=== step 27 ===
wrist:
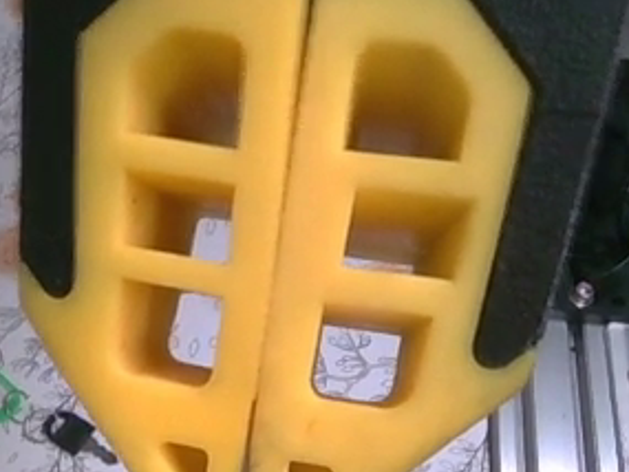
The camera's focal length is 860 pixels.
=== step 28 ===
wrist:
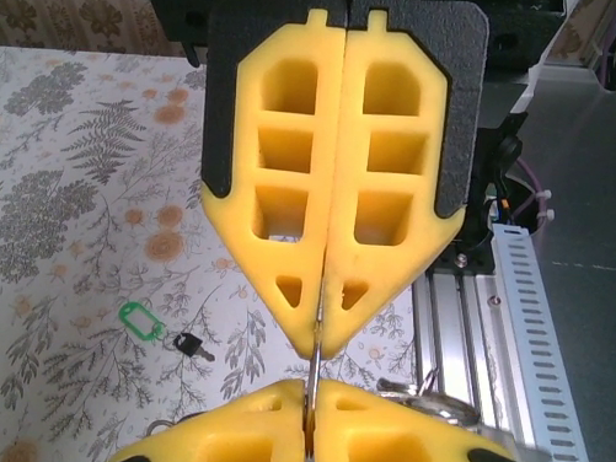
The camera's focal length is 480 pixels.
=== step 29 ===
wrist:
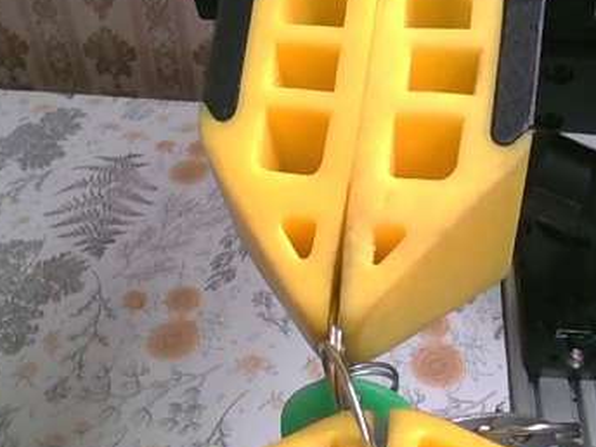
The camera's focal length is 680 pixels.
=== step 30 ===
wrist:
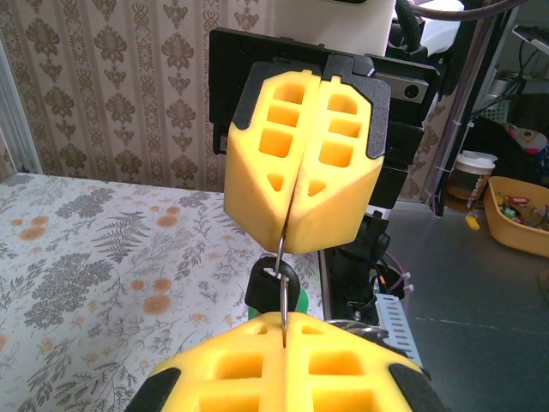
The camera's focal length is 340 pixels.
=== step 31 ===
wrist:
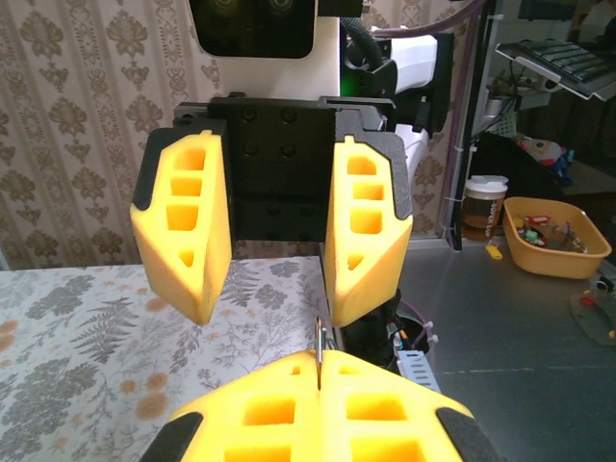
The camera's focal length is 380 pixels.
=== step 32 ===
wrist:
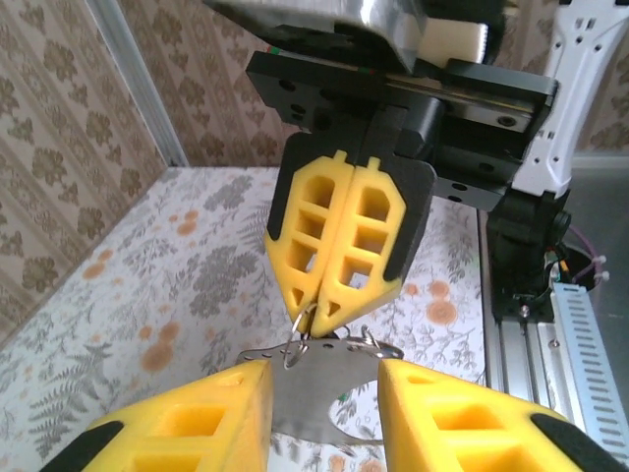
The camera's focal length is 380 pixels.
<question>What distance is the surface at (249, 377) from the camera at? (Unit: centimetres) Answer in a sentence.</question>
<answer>The z-distance from the camera to the surface at (249, 377) is 8.0 cm.</answer>
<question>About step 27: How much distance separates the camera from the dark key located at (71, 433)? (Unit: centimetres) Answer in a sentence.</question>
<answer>The distance between the lens and the dark key located at (71, 433) is 40.5 cm.</answer>
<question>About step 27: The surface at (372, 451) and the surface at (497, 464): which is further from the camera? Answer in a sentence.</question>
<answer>Comparing the surface at (372, 451) with the surface at (497, 464), the object at greater depth is the surface at (497, 464).</answer>
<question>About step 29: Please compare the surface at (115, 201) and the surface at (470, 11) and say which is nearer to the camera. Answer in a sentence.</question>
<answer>The surface at (115, 201) and the surface at (470, 11) differ in depth, and the closer of them is the surface at (470, 11).</answer>
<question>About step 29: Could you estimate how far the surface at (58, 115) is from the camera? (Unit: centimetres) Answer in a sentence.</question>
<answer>Along the camera's viewing axis, the surface at (58, 115) is 79.3 cm out.</answer>
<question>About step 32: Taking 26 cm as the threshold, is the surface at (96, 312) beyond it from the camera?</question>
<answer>yes</answer>
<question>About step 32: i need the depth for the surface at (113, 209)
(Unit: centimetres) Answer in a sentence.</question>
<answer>Relative to the camera, the surface at (113, 209) sits at a depth of 83.7 cm.</answer>
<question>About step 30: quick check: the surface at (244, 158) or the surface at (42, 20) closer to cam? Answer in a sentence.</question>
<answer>Of the surface at (244, 158) and the surface at (42, 20), the shallower in depth is the surface at (244, 158).</answer>
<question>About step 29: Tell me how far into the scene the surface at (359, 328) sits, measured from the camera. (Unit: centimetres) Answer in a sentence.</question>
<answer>Measured from the camera, the surface at (359, 328) is 9.4 cm away.</answer>
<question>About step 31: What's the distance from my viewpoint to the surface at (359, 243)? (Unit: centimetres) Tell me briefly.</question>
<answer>The surface at (359, 243) sits 11.3 cm from the camera.</answer>
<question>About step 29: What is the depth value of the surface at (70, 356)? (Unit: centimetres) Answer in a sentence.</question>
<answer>The z-distance from the camera to the surface at (70, 356) is 52.8 cm.</answer>
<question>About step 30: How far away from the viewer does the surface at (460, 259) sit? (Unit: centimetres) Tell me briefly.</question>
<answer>The scene depth at the surface at (460, 259) is 66.5 cm.</answer>
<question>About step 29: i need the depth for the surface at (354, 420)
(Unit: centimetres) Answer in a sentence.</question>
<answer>From where the picture was taken, the surface at (354, 420) is about 8.6 cm away.</answer>
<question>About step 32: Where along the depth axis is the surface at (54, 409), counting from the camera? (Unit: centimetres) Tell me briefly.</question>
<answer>The depth of the surface at (54, 409) is 50.2 cm.</answer>
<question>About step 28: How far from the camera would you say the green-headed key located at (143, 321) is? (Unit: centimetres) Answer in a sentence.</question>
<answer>The z-distance from the camera to the green-headed key located at (143, 321) is 44.4 cm.</answer>
